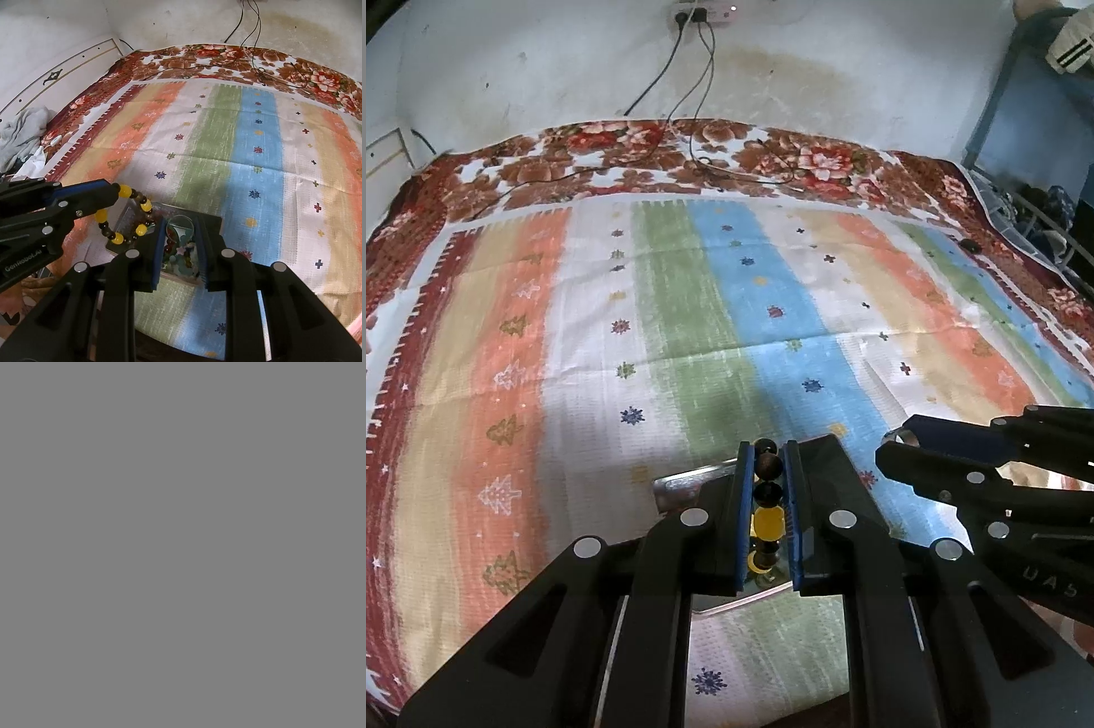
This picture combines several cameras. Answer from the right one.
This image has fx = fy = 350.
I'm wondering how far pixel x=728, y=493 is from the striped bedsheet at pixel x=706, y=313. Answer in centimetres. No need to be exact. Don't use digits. thirty-four centimetres
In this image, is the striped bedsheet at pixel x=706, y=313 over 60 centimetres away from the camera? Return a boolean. false
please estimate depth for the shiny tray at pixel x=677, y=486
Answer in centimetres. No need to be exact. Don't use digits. twenty-one centimetres
